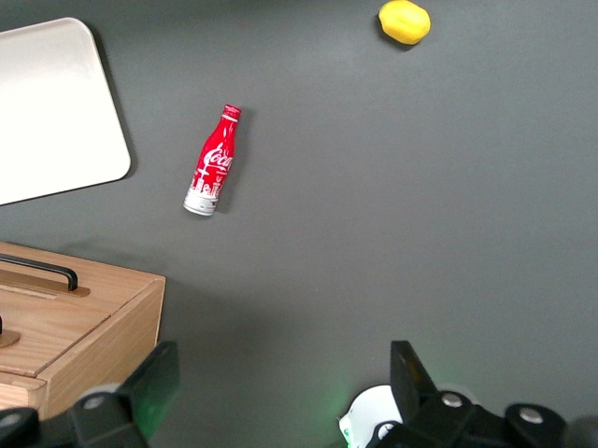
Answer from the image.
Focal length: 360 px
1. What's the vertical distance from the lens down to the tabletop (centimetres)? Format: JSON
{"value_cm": 64.9}
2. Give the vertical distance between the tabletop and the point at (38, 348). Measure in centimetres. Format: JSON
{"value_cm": 27.0}
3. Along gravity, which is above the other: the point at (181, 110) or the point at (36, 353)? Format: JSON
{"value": "point at (36, 353)"}
